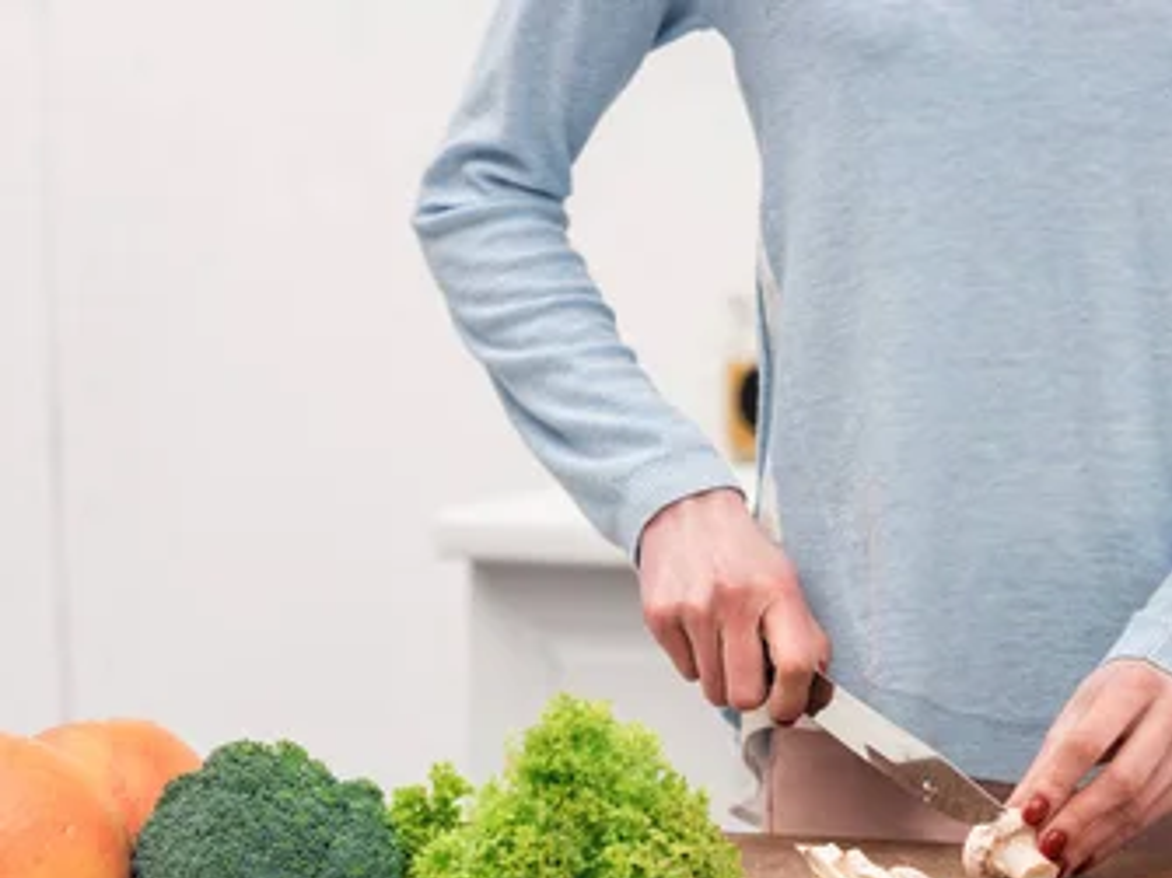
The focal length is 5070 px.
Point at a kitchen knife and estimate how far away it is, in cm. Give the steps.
Pixel: (900, 753)
Endpoints: (809, 690), (995, 820)
Span in pixels = √((995 - 809)² + (820 - 690)²) = 227 px
Physical span ≈ 10.9 cm
Distance = focal length × physical span / span in pixels = 5070 × 10.9 / 227 = 243.4 cm
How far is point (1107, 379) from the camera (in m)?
2.480
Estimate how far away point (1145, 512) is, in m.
2.503
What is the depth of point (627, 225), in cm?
418.1
